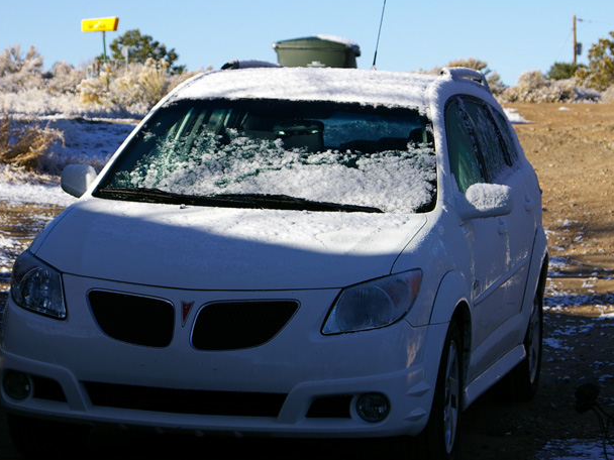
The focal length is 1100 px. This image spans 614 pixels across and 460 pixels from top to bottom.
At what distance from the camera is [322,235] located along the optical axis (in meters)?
4.35

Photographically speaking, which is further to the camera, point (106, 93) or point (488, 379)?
point (106, 93)

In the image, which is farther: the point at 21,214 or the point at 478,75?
the point at 21,214

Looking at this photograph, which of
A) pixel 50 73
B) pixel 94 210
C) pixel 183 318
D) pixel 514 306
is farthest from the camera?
pixel 50 73

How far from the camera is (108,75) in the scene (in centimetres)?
3410

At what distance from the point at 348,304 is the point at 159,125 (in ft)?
6.19

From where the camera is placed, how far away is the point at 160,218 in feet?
15.1

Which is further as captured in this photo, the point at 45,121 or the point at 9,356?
the point at 45,121

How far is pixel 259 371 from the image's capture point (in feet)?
12.9

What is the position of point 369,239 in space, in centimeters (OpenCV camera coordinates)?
(24, 4, 432)

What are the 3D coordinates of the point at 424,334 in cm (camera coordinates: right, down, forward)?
(44, 39, 412)

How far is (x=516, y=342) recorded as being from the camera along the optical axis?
236 inches

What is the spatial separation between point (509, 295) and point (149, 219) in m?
2.04

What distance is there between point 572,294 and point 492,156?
468 cm

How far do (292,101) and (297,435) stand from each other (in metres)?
1.96

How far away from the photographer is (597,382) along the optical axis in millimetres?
6723

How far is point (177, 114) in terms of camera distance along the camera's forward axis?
554 cm

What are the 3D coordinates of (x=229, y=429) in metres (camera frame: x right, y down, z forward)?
(-0.28, 0.72, 3.98)

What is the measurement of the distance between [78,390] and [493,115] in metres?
3.36

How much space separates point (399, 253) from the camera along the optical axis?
13.8 feet

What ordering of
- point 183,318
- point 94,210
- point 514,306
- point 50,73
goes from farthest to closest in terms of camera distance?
point 50,73 → point 514,306 → point 94,210 → point 183,318

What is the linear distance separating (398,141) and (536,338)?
199cm

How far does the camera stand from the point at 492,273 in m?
5.18
